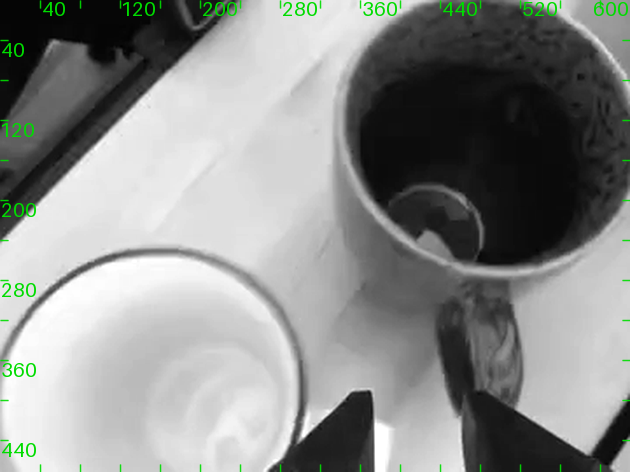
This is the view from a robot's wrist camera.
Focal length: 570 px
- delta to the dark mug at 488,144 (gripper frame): 3.9 cm to the right, then 3.9 cm up, then 15.4 cm forward
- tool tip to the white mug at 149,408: 17.3 cm
